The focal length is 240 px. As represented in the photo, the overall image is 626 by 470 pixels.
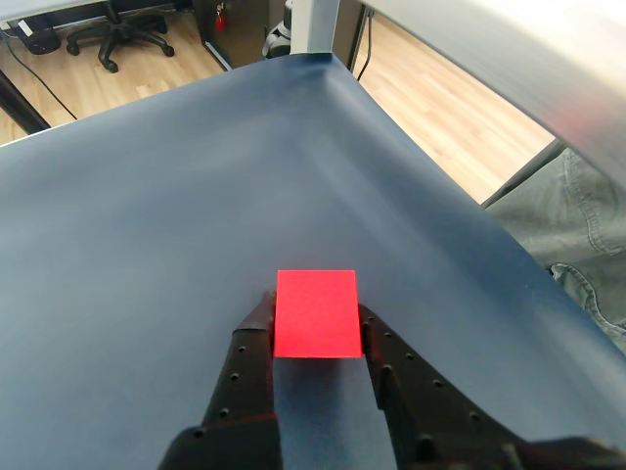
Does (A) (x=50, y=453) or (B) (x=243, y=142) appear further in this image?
(B) (x=243, y=142)

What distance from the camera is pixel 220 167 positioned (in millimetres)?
190

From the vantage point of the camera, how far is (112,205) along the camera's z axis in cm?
17.1

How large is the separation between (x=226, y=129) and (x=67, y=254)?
144 millimetres

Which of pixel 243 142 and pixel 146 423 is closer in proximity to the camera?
pixel 146 423

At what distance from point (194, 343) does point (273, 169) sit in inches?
5.20

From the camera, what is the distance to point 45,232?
0.160 metres

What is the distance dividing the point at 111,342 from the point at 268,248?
10.4cm

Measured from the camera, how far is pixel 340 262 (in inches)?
6.44

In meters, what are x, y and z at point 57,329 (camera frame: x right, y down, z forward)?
(-0.144, 0.055, 0.137)

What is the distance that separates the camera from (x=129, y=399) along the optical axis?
126 mm

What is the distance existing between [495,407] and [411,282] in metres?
0.079

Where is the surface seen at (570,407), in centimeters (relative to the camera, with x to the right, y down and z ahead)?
(15.5, 10.1, 13.6)

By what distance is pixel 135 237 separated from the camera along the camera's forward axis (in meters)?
0.162

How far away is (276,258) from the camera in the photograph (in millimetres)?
162

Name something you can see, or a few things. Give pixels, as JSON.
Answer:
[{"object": "red cube", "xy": [315, 313]}]

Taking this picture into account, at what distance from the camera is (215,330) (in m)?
0.142
